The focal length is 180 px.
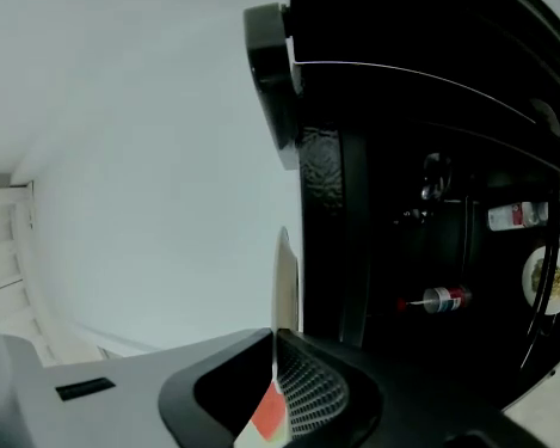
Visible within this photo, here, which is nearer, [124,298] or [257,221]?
[257,221]

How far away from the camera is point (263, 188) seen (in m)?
0.42

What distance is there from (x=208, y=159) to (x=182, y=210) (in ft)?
0.49

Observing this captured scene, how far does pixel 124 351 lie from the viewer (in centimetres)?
56.0

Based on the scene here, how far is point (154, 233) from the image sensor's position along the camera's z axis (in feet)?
1.52

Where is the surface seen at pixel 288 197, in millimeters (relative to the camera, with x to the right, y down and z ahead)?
(19, -61, 417)

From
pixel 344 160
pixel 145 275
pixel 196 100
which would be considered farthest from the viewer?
pixel 145 275

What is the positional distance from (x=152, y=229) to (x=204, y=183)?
221 millimetres

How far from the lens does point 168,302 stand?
49.3 cm

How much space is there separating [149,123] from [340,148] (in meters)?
0.58

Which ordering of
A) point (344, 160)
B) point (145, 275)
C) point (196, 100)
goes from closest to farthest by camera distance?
1. point (344, 160)
2. point (196, 100)
3. point (145, 275)

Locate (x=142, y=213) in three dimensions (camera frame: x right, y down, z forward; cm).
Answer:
(-40.3, -3.9, 45.7)

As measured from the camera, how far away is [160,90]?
15.74 inches

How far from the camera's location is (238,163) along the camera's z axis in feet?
1.36

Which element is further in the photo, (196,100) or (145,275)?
(145,275)

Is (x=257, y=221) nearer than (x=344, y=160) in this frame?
No

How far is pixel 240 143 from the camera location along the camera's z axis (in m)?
0.41

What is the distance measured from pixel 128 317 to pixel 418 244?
978 millimetres

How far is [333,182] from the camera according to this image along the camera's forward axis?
84 millimetres

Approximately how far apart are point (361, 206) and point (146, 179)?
56.4cm

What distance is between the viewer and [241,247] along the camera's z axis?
44.4 cm

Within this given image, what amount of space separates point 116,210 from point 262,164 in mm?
499

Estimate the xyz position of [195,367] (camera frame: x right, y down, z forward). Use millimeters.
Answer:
(-33, 55, 54)
